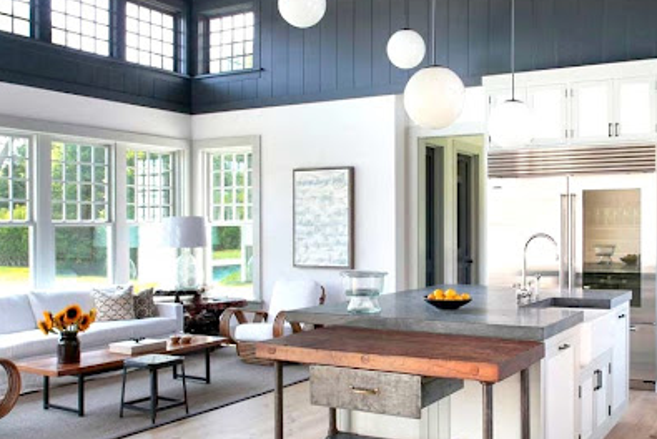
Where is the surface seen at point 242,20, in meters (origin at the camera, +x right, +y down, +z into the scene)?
(-0.96, -2.24, 9.09)

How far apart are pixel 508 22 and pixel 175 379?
4.40m

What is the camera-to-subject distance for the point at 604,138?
6236mm

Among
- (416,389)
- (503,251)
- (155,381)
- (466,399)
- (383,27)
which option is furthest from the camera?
(383,27)

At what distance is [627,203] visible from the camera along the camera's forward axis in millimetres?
6070

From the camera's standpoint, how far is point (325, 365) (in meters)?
3.28

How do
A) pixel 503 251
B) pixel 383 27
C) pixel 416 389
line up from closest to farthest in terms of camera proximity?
pixel 416 389 < pixel 503 251 < pixel 383 27

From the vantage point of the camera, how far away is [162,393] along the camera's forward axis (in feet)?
20.6

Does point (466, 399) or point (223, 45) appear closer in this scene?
point (466, 399)

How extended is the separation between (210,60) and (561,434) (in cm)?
680

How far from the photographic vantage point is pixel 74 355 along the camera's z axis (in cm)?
574

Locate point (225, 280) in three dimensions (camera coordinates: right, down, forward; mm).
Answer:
(-1182, 705, 9186)

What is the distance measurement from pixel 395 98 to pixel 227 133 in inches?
85.1

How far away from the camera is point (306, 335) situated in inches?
143

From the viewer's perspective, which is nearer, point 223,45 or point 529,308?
point 529,308

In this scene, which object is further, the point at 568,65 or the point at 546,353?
the point at 568,65

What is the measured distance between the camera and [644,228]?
5.98m

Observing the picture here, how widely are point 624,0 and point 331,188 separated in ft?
11.0

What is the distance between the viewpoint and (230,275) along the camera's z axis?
30.1 feet

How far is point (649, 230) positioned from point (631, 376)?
120 centimetres

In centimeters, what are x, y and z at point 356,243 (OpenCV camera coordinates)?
(30, 25, 811)

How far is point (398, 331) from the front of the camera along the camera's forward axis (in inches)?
146

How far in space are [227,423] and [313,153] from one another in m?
3.76
